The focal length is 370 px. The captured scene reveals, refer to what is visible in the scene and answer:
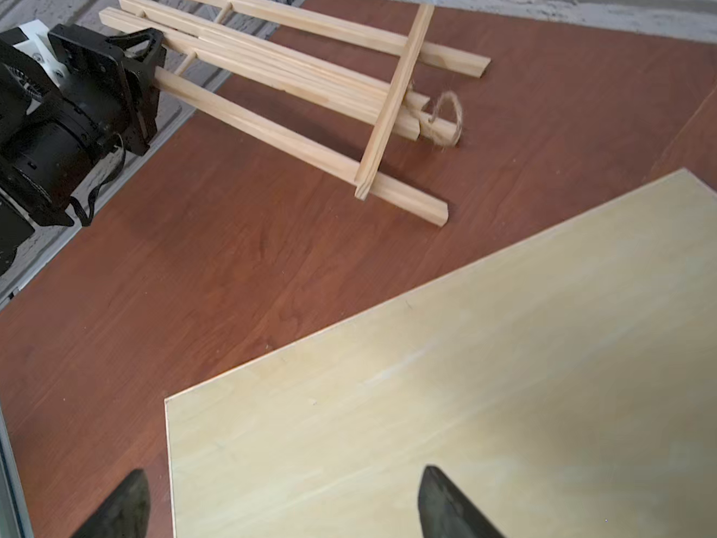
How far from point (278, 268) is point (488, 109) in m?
0.25

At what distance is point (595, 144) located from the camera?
0.35 m

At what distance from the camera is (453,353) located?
288 mm

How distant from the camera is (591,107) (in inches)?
14.58

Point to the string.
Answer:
(446, 114)

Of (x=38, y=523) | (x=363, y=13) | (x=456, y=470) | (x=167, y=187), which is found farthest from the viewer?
(x=363, y=13)

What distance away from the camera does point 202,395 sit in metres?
0.31

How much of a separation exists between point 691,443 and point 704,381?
0.120 ft

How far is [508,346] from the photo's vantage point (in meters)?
0.28

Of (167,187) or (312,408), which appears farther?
(167,187)

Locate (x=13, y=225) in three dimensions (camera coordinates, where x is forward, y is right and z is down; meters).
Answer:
(0.235, -0.263, -0.032)

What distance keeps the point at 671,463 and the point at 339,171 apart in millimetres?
266

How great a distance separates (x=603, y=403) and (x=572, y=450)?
3.4 cm

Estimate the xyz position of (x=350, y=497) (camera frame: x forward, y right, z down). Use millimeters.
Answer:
(253, -8, 148)

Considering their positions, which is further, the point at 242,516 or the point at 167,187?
the point at 167,187

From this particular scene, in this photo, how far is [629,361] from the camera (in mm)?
269

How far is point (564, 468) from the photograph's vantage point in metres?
0.25

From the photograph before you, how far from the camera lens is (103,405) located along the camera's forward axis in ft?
1.05
